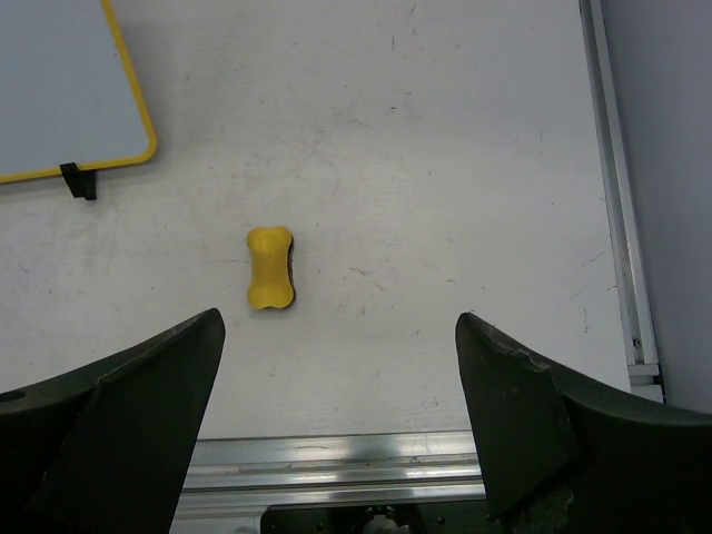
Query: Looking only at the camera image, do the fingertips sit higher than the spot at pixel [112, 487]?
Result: yes
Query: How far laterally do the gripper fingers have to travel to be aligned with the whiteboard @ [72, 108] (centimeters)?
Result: 23.2 cm left
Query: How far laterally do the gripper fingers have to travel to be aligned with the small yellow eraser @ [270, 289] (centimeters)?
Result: 6.8 cm left
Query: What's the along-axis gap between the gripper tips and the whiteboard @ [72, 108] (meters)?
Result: 0.252 m
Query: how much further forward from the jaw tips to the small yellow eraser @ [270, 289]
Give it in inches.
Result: 5.7 in
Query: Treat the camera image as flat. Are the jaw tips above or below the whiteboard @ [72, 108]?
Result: below
